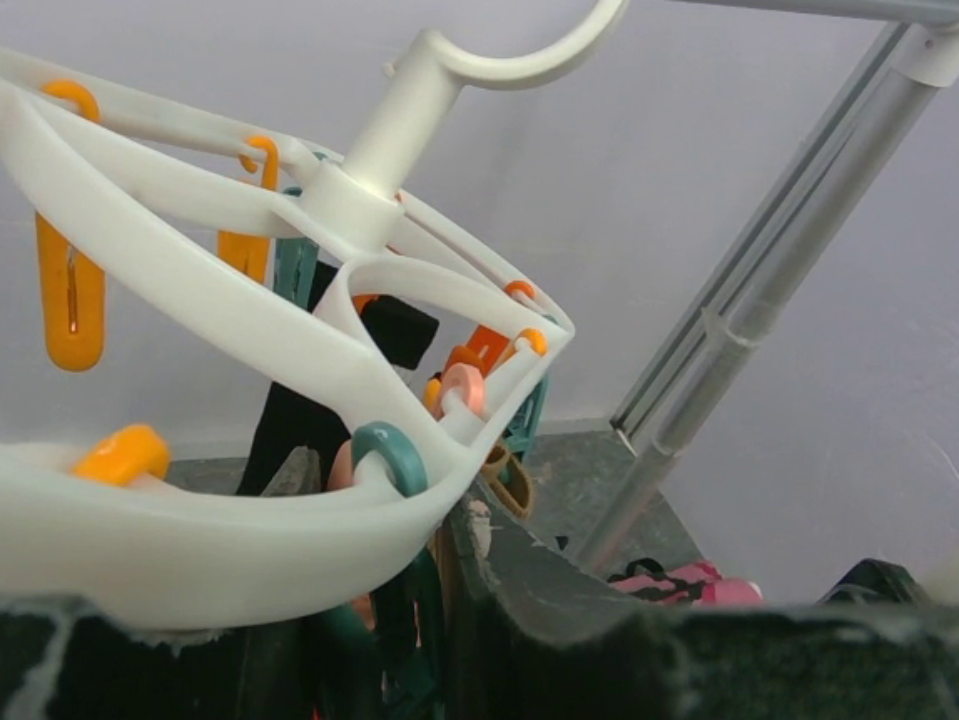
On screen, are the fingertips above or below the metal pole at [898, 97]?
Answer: The fingertips appear below the metal pole at [898, 97] in the image.
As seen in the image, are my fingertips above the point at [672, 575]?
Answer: Yes.
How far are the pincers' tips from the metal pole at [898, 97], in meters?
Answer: It measures 0.299 m.
